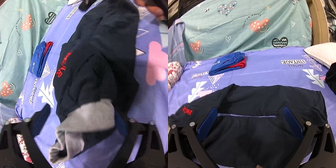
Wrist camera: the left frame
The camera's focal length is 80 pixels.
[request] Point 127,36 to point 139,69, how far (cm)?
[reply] 8.8 centimetres
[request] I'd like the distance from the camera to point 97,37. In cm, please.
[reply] 19.6 centimetres
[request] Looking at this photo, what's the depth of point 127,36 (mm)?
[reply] 139 millimetres
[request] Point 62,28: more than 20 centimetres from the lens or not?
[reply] Yes
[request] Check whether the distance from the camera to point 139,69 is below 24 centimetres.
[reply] Yes
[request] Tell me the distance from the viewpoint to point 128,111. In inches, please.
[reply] 4.4 inches
